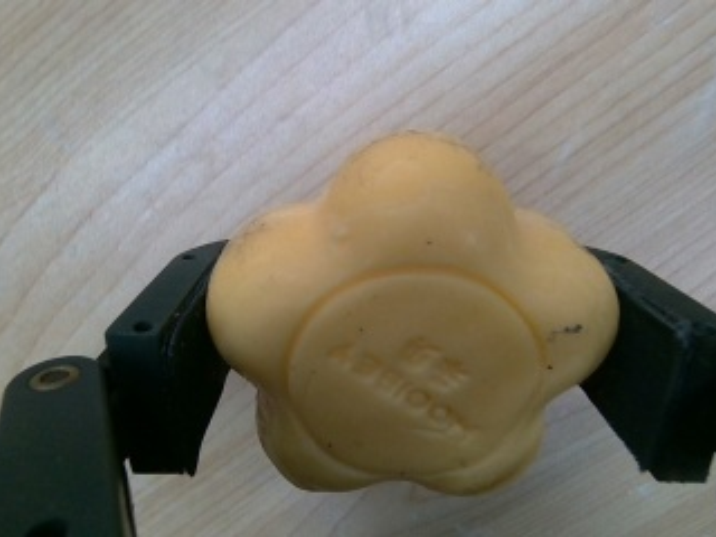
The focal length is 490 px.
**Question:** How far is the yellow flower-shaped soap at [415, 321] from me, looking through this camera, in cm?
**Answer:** Depth: 6.0 centimetres.

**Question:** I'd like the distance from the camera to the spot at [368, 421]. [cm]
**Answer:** Estimated at 6.5 centimetres.

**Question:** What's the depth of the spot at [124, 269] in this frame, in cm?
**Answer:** The depth is 13.1 centimetres.

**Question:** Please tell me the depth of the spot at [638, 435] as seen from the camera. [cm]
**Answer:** Looks like 7.4 centimetres.

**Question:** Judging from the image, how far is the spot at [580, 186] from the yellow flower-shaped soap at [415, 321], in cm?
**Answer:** Looks like 8.9 centimetres.

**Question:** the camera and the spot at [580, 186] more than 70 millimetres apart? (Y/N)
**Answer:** Y

